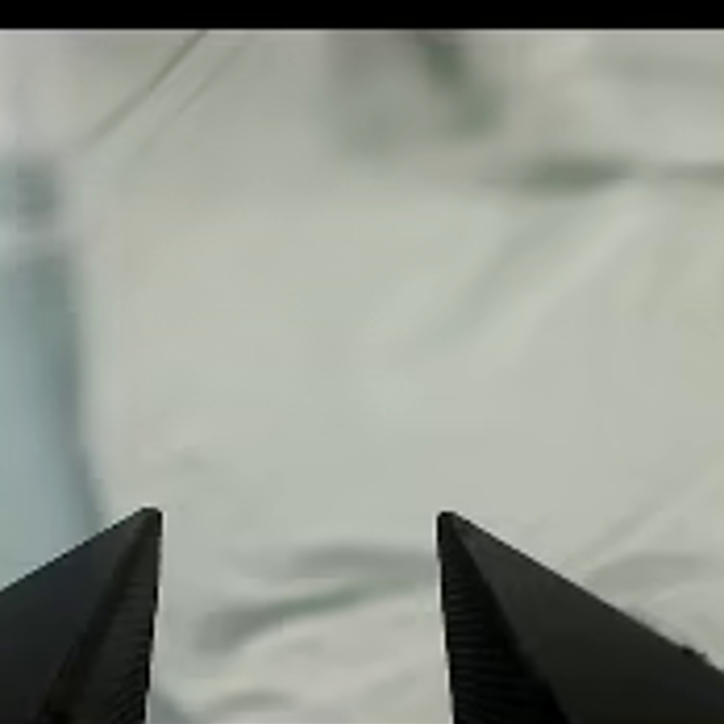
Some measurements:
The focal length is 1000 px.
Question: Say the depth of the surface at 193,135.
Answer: 20.0 cm.

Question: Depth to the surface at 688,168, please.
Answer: 26.5 cm.

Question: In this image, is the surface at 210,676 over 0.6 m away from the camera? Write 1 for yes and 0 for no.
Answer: 0

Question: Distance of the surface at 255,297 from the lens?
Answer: 22.8 cm.

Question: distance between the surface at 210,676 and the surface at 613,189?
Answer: 17.9 cm.

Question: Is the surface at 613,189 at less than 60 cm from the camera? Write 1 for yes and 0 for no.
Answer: 1

